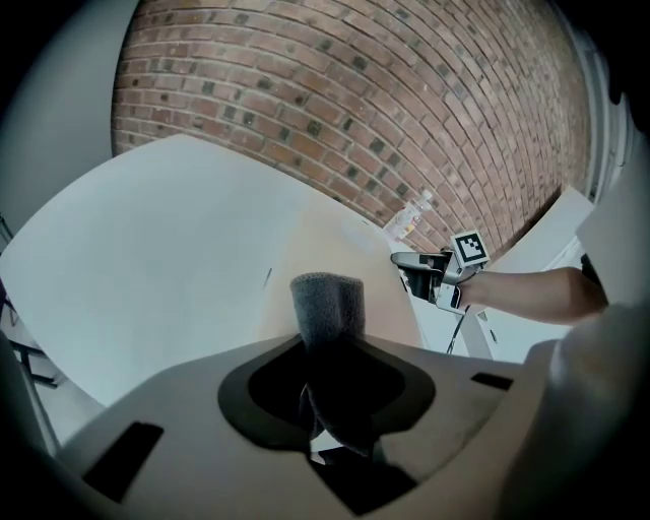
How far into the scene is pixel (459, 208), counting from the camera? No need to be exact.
55cm

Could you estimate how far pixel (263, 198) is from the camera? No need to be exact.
33cm

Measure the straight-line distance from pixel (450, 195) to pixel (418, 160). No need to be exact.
23cm

